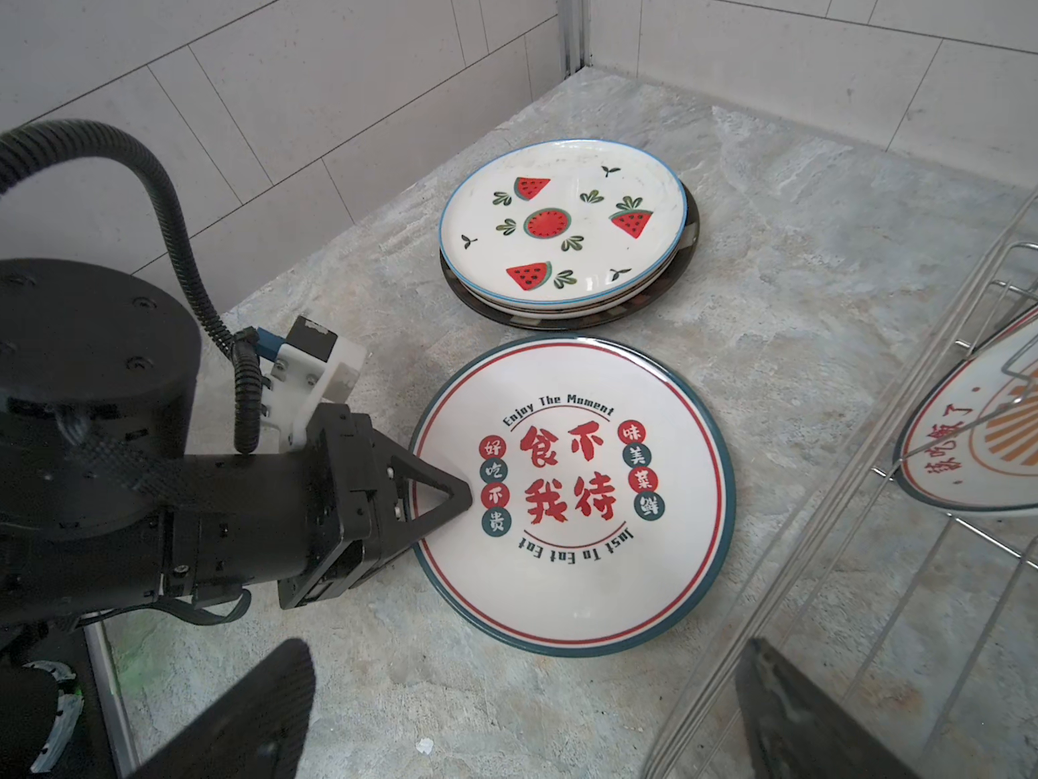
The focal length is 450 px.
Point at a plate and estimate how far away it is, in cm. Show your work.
Position in the image: (578, 559)
Edges: (567, 336), (581, 655)
Size in pixels = √((581 - 567)² + (655 - 336)²) = 319 px
True size ≈ 19.9 cm
Distance from the camera = focal length × true size / size in pixels = 450 × 19.9 / 319 = 28.1 cm
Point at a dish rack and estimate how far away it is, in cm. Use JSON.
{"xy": [962, 635], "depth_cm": 22.6}
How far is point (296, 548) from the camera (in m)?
0.20
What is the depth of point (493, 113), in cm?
61.0
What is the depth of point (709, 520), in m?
0.25
